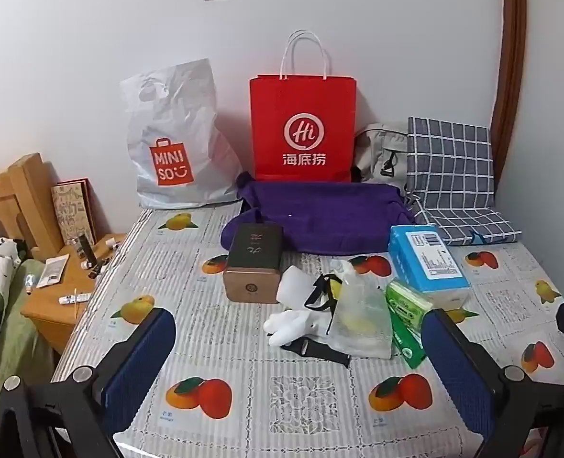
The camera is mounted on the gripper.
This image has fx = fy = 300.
What is the distance between the camera and the spot at pixel [277, 290]? In cm, please.
around 41.9 centimetres

From the camera's viewpoint, is the spot at pixel [358, 51] closer in than the spot at pixel [251, 404]?
no

Does the camera see the spot at pixel [377, 440] from a shorter distance than the spot at pixel [511, 39]?
yes

Which has more distance from the camera: the spot at pixel [169, 446] or the spot at pixel [380, 50]?
the spot at pixel [380, 50]

